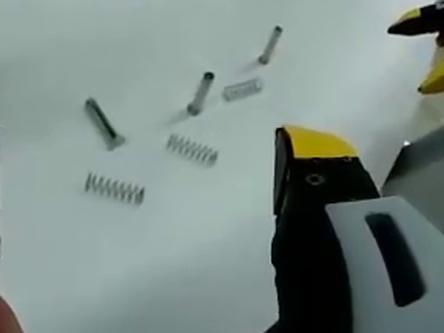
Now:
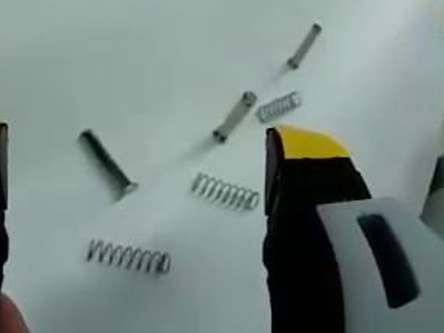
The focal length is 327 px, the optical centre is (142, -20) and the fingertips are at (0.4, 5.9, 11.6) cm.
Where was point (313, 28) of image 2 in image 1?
[275, 29]
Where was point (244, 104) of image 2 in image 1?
[206, 82]
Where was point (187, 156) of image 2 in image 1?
[166, 122]
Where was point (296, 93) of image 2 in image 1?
[258, 79]
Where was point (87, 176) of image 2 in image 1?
[89, 131]
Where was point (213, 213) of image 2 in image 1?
[183, 163]
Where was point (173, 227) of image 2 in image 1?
[151, 170]
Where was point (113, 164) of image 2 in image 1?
[109, 123]
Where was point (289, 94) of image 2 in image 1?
[251, 80]
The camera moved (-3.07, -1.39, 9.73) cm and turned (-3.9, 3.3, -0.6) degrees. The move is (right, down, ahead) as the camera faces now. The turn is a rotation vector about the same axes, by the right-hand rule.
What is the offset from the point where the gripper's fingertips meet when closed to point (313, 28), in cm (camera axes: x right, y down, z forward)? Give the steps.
Same point in image 1: (275, 29)
Lens distortion: too large to triangulate
Depth by eye ≈ 30.6 cm
Right of the camera ≈ 17.9 cm
Down from the camera ≈ 5.0 cm
Offset = (right, down, depth) - fingertips = (17.9, 5.0, 30.6) - (0.4, 5.9, 11.6) = (17.5, -0.9, 19.0) cm
Between the fingers? no
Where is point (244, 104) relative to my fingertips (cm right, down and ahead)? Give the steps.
Same point in image 1: (206, 82)
Lens distortion: too large to triangulate
Depth by eye ≈ 21.6 cm
Right of the camera ≈ 7.4 cm
Down from the camera ≈ 8.9 cm
Offset = (right, down, depth) - fingertips = (7.4, 8.9, 21.6) - (0.4, 5.9, 11.6) = (7.0, 3.0, 10.0) cm
Between the fingers? no
